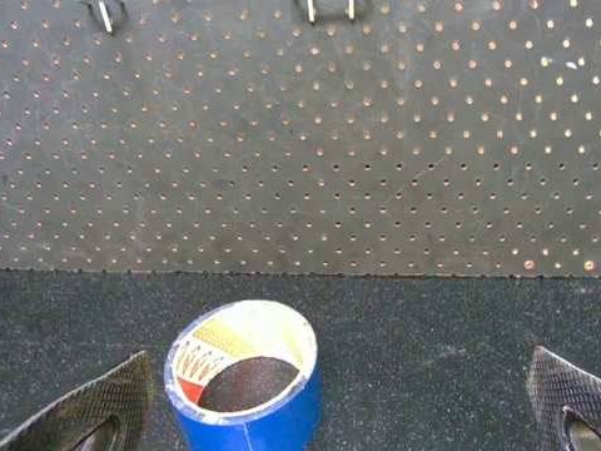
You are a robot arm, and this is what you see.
Which vertical way does the arm shift, in its camera's picture, to aim straight at the blue tape roll?
down
Need the left-right offset of the blue tape roll wrt the fingertips. I need it in millimetres.
36 millimetres to the left
How far ahead, along the approach direction, is the pegboard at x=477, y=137 from the gripper fingers? I need it in millimetres.
about 242 millimetres
